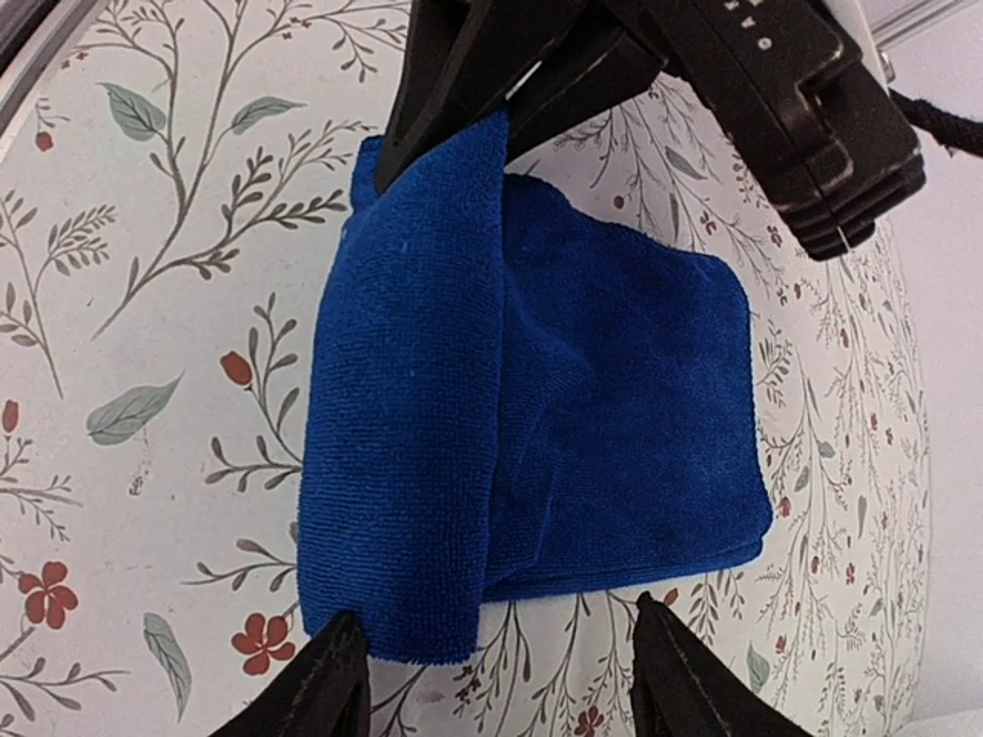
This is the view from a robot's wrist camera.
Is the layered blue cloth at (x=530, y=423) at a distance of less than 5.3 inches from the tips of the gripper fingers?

yes

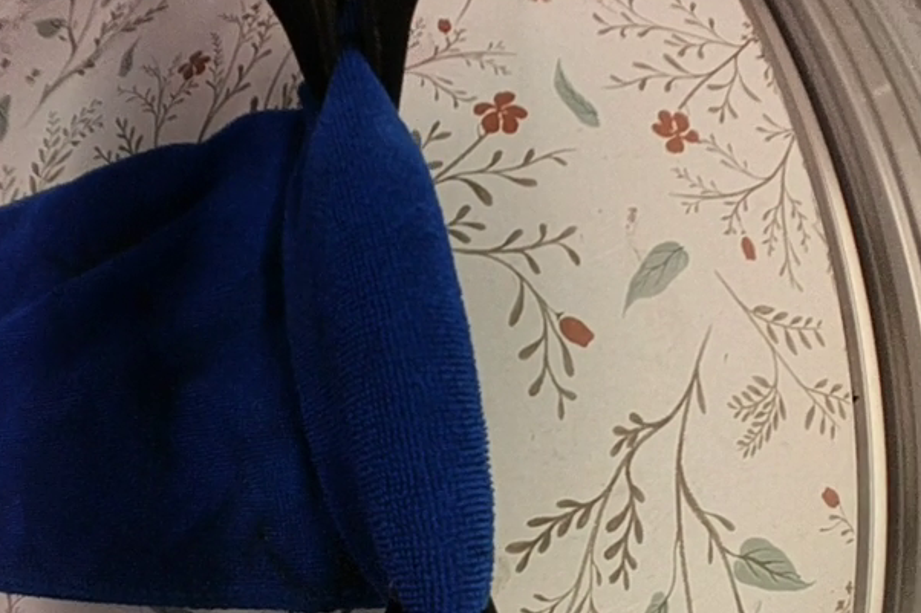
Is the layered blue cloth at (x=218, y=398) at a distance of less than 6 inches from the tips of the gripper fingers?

yes

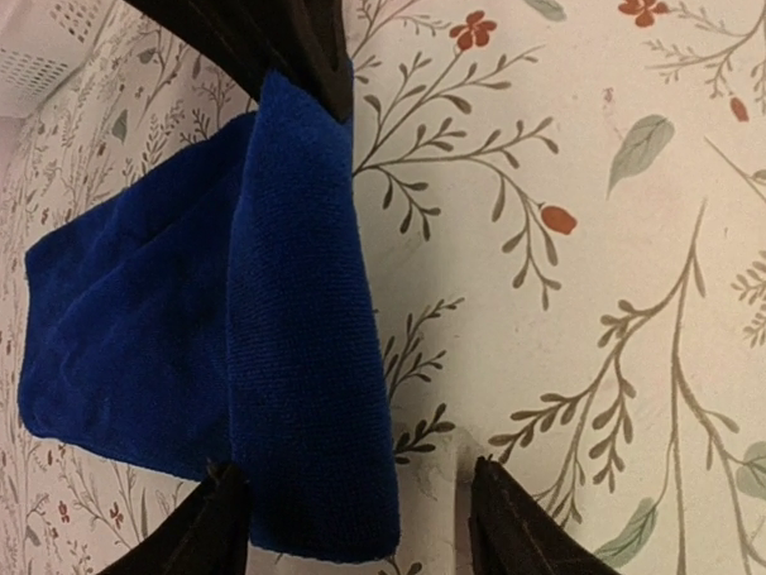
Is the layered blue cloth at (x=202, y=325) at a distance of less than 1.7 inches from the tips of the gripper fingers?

no

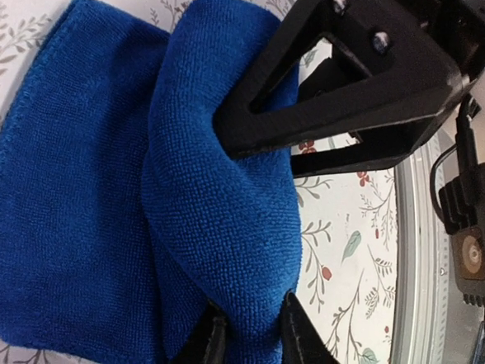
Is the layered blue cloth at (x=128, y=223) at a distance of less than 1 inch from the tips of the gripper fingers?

no

